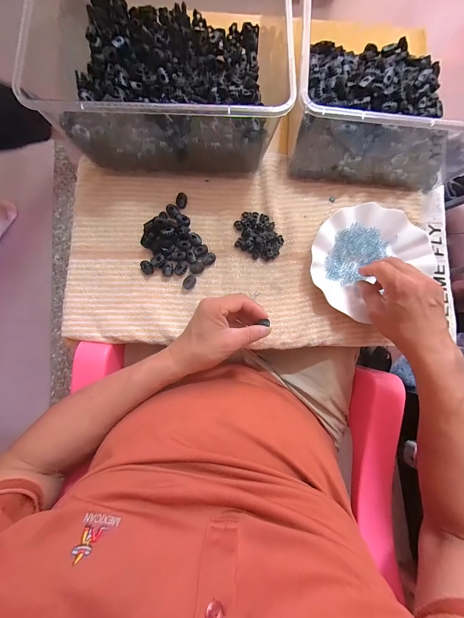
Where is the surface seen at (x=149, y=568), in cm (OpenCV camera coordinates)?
(-5.6, 17.6, 17.1)

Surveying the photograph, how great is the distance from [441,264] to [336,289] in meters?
0.194

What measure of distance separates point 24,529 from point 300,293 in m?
0.382

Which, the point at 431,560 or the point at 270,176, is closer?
the point at 431,560

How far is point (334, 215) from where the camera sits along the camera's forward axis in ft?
1.284

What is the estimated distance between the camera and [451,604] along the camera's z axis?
8.61 inches

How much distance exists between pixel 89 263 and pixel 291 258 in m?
0.314

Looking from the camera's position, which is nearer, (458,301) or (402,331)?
(402,331)

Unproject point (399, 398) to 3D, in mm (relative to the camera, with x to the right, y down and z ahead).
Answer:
(251, 134, 379)

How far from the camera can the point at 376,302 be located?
0.332 metres

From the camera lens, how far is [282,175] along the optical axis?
0.420m

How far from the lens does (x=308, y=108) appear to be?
0.279m

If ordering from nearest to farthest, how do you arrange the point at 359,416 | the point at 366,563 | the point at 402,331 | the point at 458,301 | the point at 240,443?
the point at 366,563, the point at 240,443, the point at 402,331, the point at 359,416, the point at 458,301

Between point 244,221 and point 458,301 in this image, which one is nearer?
point 244,221

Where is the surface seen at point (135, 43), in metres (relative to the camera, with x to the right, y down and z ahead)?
(-0.154, -0.422, 0.400)

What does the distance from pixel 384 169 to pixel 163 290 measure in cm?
38.8

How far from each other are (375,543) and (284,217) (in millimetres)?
492

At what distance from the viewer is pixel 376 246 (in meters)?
0.401

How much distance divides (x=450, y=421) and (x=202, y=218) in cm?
42.0

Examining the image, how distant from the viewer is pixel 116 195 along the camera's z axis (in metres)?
0.410

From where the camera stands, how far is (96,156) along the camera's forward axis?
0.367 metres

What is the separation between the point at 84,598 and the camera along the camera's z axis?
0.512 ft

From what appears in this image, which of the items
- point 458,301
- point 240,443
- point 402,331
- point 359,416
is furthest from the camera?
point 458,301
